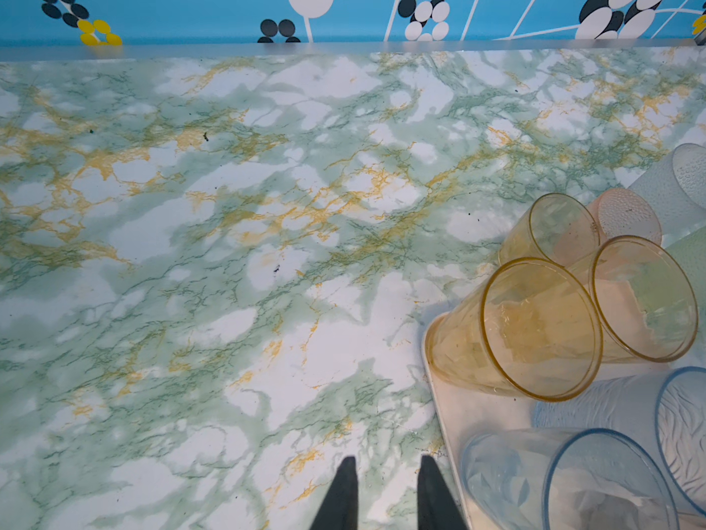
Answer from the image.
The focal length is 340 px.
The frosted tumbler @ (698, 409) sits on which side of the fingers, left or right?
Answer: right
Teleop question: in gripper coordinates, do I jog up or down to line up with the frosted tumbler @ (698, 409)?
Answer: down
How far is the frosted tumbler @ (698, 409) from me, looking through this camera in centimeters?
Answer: around 24.6 cm
